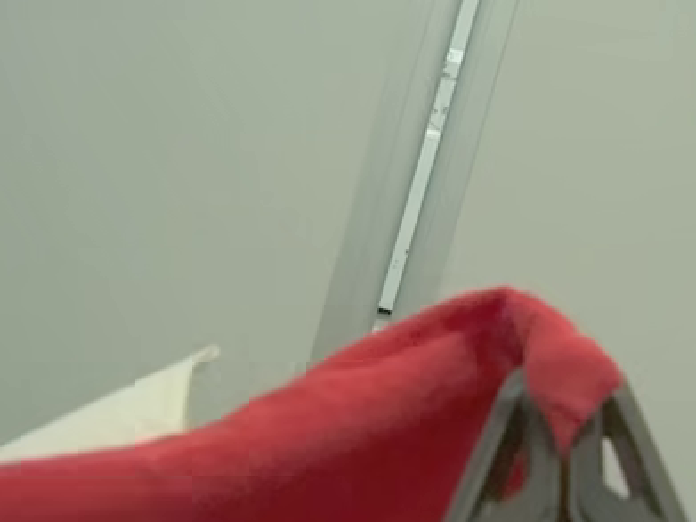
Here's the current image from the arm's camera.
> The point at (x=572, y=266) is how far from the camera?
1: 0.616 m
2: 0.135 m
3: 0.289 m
1
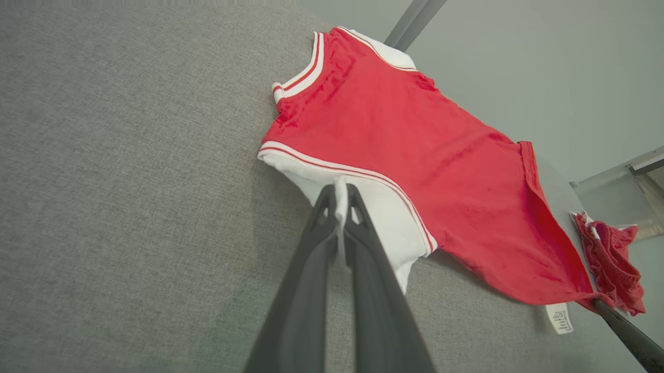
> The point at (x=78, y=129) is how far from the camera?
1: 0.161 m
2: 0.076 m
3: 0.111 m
1
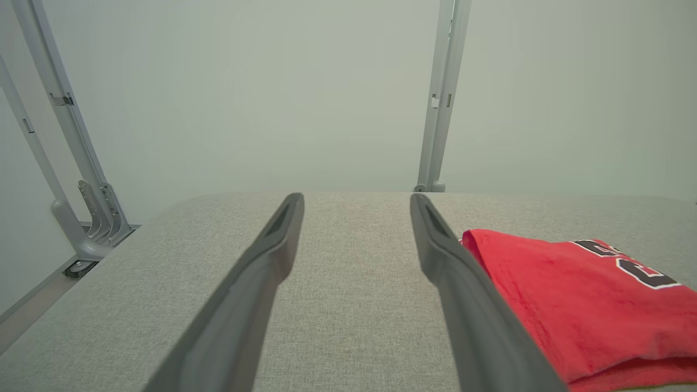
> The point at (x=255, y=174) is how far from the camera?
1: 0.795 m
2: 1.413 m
1
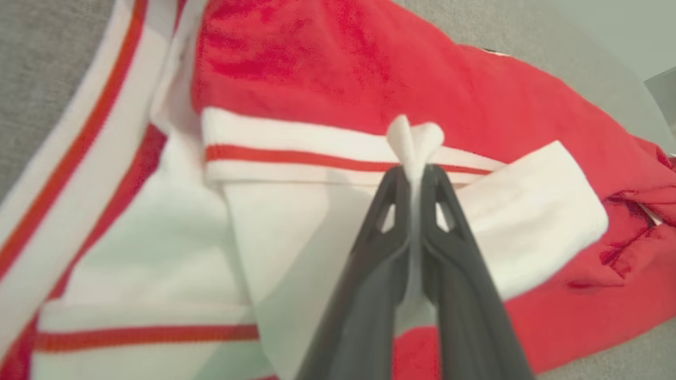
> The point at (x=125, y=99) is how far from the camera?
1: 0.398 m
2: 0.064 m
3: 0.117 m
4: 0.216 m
3
